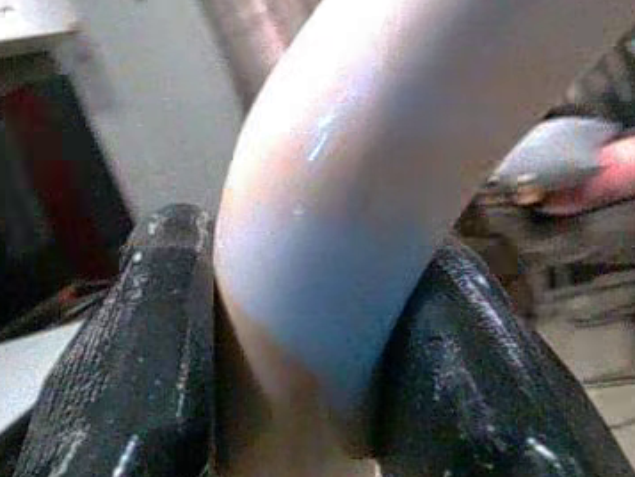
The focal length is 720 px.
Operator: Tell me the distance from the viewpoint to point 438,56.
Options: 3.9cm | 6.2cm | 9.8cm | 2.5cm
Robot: 6.2cm
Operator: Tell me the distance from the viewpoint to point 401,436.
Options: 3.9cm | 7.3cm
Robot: 7.3cm
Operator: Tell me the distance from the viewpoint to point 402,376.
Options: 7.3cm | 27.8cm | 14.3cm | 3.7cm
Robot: 7.3cm
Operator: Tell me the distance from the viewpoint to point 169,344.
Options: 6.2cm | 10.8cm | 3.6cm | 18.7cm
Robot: 6.2cm
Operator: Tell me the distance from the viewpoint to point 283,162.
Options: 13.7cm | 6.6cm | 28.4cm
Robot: 6.6cm
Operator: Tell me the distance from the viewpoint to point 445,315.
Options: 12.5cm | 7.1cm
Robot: 7.1cm
